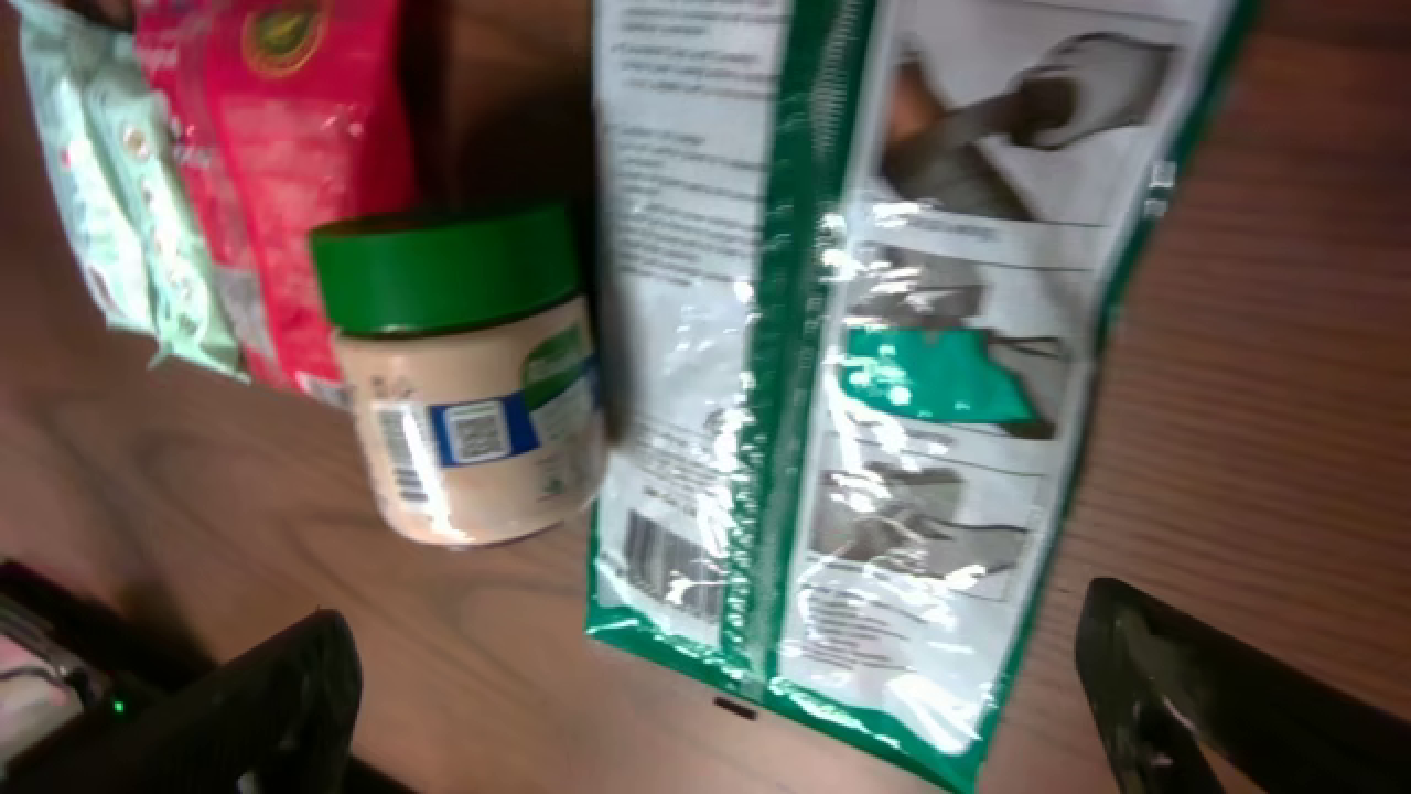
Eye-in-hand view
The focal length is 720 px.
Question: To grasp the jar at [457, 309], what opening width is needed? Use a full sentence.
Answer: The width of the jar at [457, 309] is 6.1 cm.

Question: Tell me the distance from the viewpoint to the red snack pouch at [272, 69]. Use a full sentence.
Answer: The range from the camera to the red snack pouch at [272, 69] is 19.3 cm.

